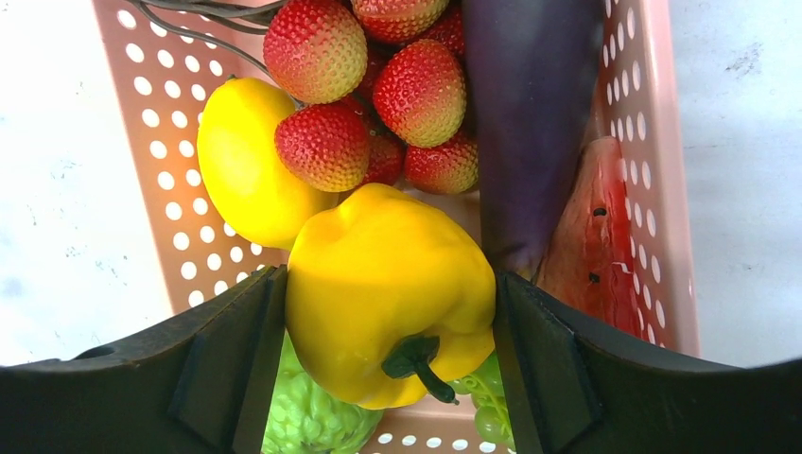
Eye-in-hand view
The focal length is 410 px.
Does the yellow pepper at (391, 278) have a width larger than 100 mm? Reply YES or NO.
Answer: NO.
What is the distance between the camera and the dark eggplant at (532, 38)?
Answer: Roughly 131 mm.
